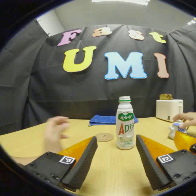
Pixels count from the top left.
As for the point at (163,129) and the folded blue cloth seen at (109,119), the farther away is the folded blue cloth seen at (109,119).
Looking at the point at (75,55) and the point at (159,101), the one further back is the point at (75,55).
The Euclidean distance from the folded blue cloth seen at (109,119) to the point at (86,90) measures 13.2 in.
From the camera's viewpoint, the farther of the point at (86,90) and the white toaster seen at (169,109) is the point at (86,90).
